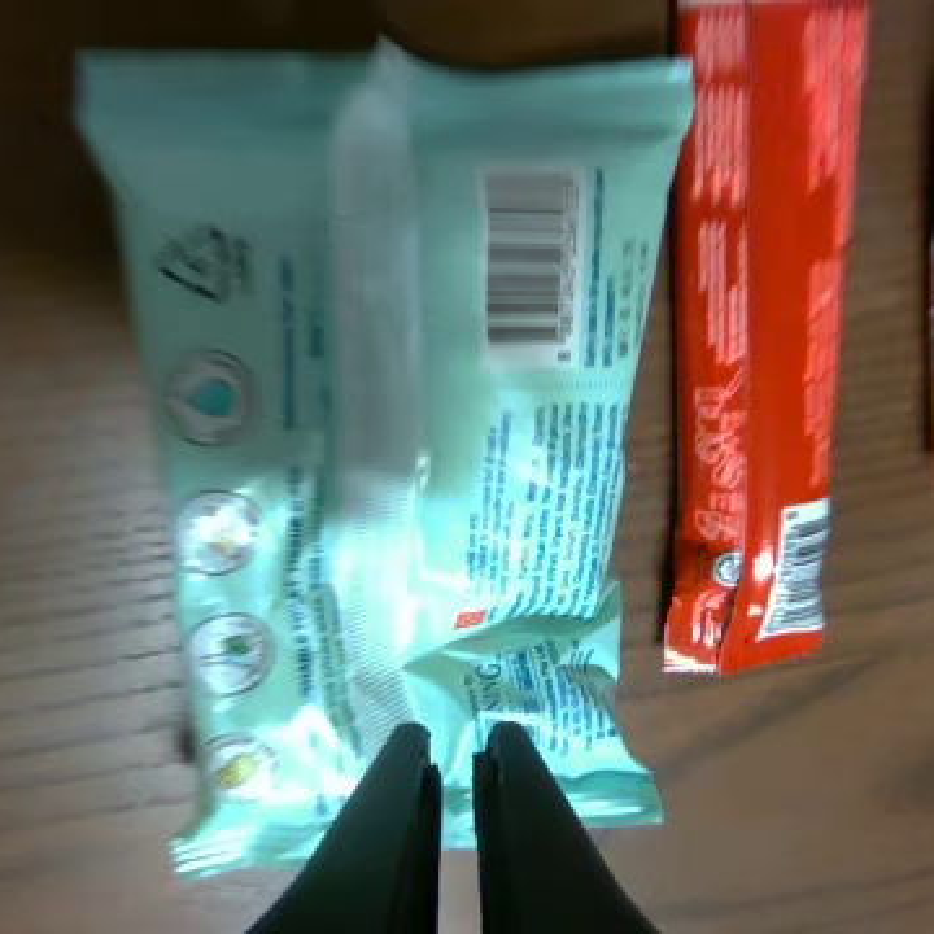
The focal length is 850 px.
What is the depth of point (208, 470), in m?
0.115
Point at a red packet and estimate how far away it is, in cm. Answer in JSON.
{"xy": [769, 164], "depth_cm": 13.3}
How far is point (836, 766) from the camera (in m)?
0.202
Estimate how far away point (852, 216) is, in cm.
14.9
